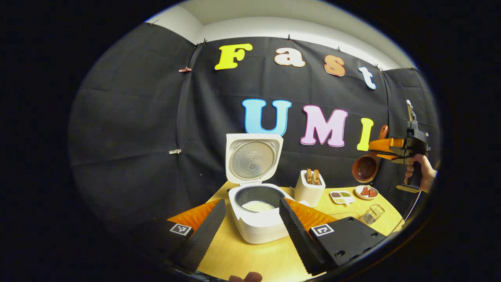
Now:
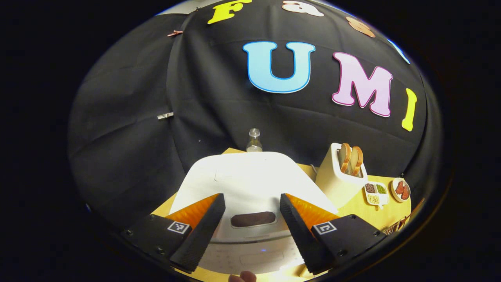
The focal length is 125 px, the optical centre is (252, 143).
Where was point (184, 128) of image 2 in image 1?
[189, 163]
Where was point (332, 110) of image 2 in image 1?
[300, 149]
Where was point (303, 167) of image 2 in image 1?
[284, 188]
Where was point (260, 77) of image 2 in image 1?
[253, 130]
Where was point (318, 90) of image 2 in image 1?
[291, 136]
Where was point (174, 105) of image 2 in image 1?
[182, 143]
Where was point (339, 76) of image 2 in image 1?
[306, 125]
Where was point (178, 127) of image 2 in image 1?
[184, 162]
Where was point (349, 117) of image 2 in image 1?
[312, 152]
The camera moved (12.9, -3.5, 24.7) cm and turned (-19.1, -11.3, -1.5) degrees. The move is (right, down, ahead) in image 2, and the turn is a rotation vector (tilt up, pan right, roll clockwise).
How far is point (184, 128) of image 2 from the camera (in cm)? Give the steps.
Same point in image 1: (189, 163)
Lens distortion: too large to triangulate
Depth ≈ 72.1 cm
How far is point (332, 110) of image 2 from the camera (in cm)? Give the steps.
Same point in image 1: (300, 149)
Lens distortion: too large to triangulate
Depth ≈ 44.1 cm
